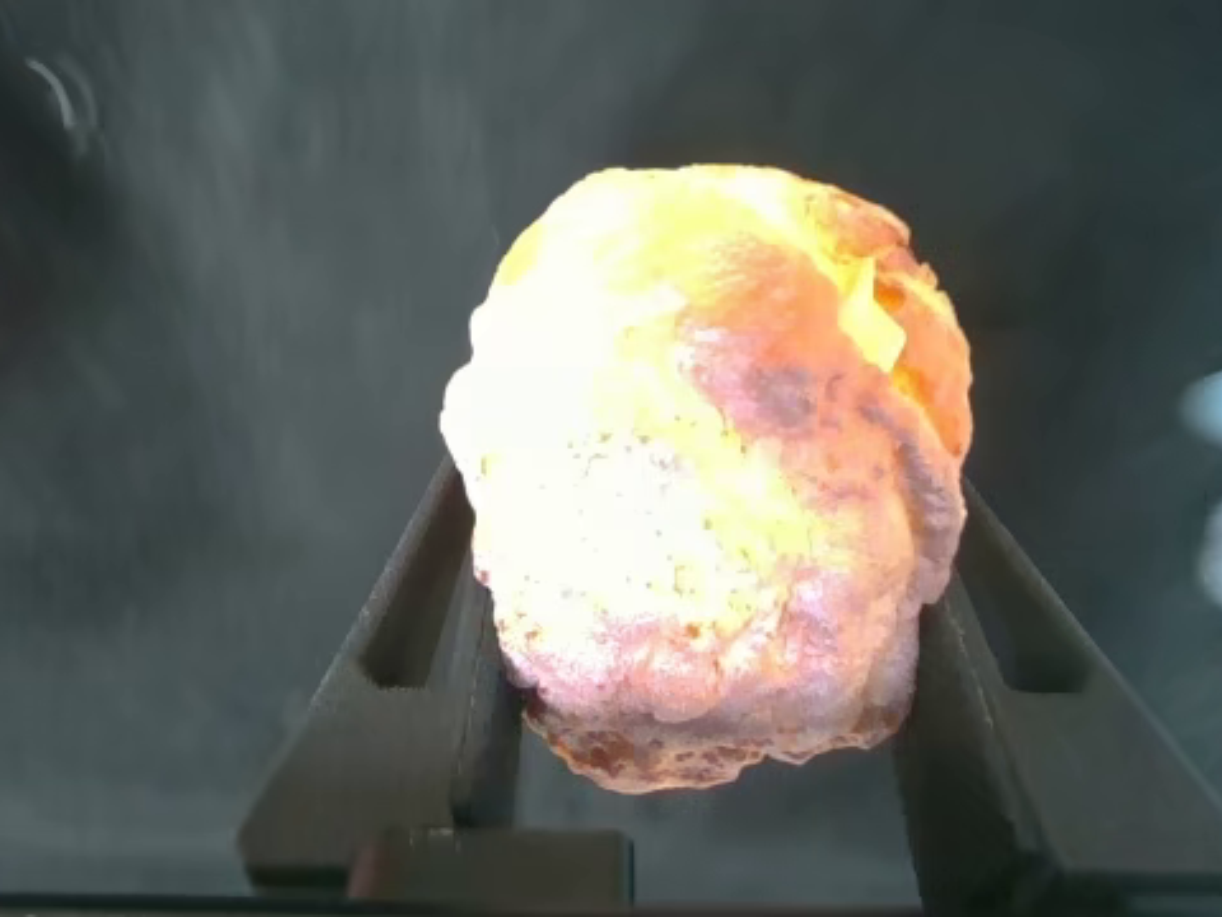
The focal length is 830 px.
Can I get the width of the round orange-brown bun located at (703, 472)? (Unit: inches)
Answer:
Approximately 2.0 in
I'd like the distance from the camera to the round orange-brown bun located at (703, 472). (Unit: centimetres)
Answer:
Approximately 7.6 cm
